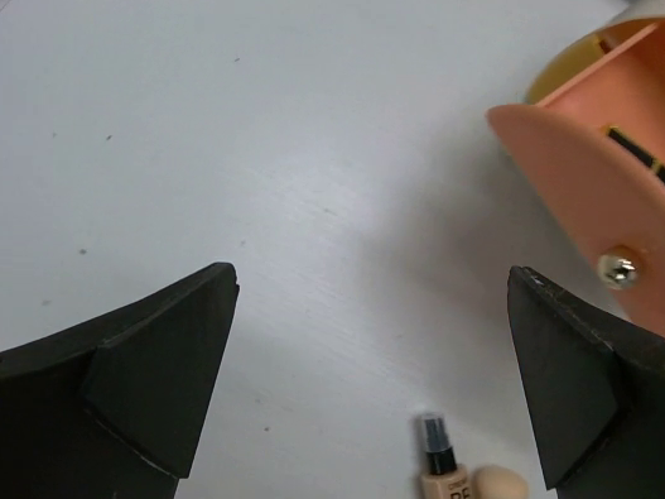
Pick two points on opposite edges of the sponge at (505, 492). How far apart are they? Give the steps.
Actual size ~ 4.4 cm
Edges: (475, 492), (529, 492)
Size in pixels = 529 - 475 = 54 px
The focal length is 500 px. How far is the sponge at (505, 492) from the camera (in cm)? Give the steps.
Depth = focal length * actual size / size in pixels = 500 * 4.4 / 54 = 40.7 cm
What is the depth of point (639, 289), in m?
0.27
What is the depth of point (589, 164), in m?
0.24
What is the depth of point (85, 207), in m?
0.38
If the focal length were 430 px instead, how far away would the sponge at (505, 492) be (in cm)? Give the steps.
Depth = focal length * actual size / size in pixels = 430 * 4.4 / 54 = 35.0 cm
